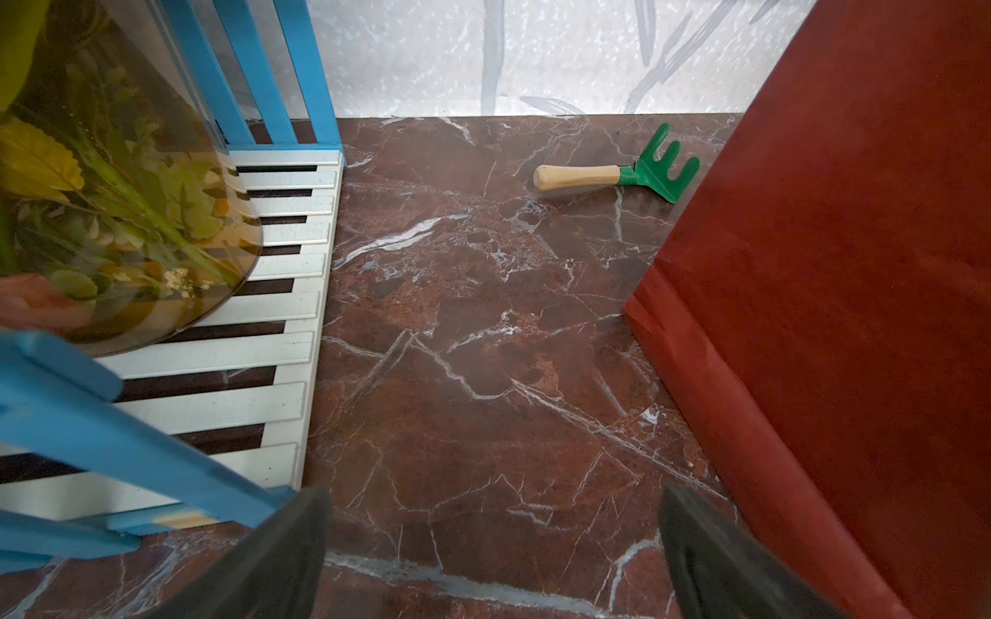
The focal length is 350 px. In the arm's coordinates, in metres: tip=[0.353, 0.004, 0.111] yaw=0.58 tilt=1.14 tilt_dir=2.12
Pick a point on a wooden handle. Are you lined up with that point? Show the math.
Wooden handle: at (552, 177)
Spot straight below the gripper: (477, 548)
Gap right in the picture ≈ 0.060 m
Gap up in the picture ≈ 0.269 m
Picture right, in the arm's axes = (cos(yaw), sin(yaw)) = (cos(0.58), sin(0.58)) = (0.836, 0.548)
Picture up, in the arm's axes = (-sin(yaw), cos(yaw)) = (-0.548, 0.836)
Move = gap right × picture right + gap up × picture up = 0.060 × (0.836, 0.548) + 0.269 × (-0.548, 0.836) = (-0.097, 0.258) m
Goal = tip + move = (0.353, 0.004) + (-0.097, 0.258) = (0.256, 0.262) m
Length of the move = √((-0.097)² + 0.258²) = 0.276 m
Lined up (within 0.02 m)? 0.276 ≥ 0.02, so no
